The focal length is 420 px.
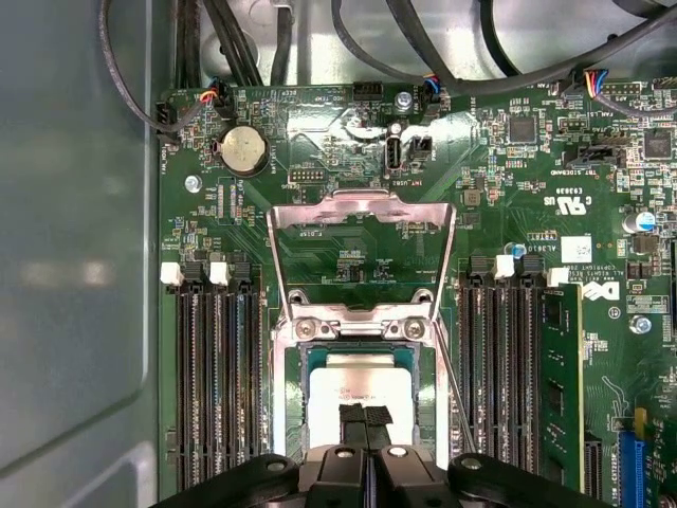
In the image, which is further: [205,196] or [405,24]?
[205,196]

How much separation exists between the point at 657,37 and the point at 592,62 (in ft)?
0.174

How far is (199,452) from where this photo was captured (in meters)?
0.184

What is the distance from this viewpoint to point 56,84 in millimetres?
127

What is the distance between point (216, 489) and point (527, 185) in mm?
165

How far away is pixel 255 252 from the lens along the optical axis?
187 mm

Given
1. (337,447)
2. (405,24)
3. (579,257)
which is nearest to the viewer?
(337,447)

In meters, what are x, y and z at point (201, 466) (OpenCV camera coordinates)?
(-0.061, 0.091, 0.184)

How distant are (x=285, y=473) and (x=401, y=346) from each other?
0.089m

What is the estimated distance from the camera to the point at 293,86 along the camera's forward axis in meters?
0.187

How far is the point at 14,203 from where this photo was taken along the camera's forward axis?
11.1cm

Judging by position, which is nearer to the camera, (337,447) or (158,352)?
(337,447)

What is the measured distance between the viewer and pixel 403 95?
0.184m

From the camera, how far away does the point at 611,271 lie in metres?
0.180

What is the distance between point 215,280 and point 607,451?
18.2 centimetres

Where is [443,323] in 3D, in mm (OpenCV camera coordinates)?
(46, 28, 181)

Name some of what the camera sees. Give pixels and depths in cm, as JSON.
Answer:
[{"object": "green motherboard", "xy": [529, 180], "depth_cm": 18.2}, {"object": "cpu cover", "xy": [360, 202], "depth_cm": 17.2}]

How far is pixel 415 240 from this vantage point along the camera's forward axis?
18.4 centimetres
